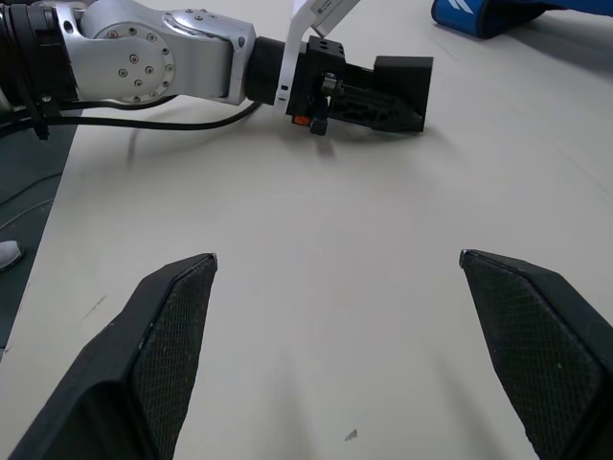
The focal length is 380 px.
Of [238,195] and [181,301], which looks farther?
[238,195]

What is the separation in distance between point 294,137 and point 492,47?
0.285m

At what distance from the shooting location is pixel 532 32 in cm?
45.0

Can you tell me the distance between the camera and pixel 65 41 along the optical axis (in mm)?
237

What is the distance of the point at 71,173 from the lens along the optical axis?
29.0 centimetres

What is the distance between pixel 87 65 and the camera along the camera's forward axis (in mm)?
246

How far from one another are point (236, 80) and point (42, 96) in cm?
13.1

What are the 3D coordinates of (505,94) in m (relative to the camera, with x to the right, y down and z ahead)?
(0.192, -0.128, 0.354)

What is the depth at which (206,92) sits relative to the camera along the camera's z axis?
286 millimetres

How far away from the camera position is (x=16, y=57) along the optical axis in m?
0.232

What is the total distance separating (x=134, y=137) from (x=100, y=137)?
30mm

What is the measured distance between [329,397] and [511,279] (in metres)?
0.119

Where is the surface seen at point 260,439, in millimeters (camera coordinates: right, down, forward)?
(-18, 91, 162)

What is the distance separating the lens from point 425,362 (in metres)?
0.175

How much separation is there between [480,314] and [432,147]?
22.7cm

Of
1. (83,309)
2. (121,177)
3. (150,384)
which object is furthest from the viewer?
(121,177)

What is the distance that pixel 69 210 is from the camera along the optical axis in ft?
0.870

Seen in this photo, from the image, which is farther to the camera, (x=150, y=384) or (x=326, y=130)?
(x=326, y=130)

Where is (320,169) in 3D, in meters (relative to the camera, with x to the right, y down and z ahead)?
(0.013, -0.045, 0.281)

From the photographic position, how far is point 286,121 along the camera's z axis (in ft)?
1.062

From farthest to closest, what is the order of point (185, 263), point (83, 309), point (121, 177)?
point (121, 177)
point (83, 309)
point (185, 263)

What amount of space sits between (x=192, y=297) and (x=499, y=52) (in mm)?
466

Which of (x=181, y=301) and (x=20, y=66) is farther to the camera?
(x=20, y=66)
